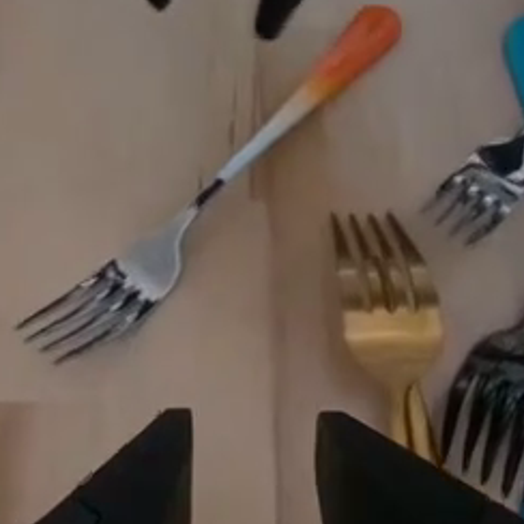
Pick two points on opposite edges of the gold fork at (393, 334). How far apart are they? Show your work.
Real size ≈ 2.7 cm
Edge pixels: (342, 341), (442, 328)
Apparent size = √((442 − 342)² + (341 − 328)²) = 101 px
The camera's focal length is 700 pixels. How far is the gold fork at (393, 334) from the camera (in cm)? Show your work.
Distance from the camera = focal length × real size / apparent size = 700 × 2.7 / 101 = 18.7 cm
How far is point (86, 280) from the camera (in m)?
0.213
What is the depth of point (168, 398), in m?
0.199
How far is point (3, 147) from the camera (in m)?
0.233
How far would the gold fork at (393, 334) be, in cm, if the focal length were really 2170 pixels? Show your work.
Distance from the camera = focal length × real size / apparent size = 2170 × 2.7 / 101 = 58.0 cm
